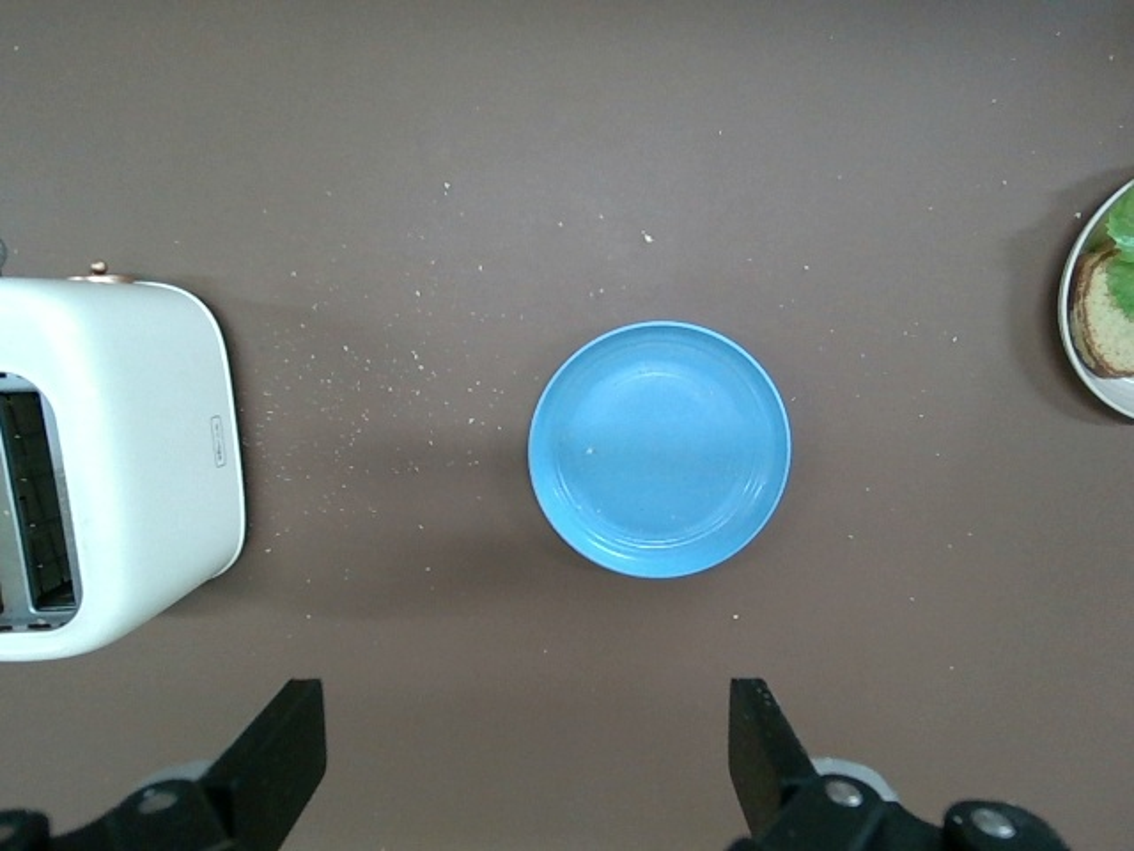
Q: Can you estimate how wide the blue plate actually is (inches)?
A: 7.8 in.
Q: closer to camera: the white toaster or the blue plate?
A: The white toaster.
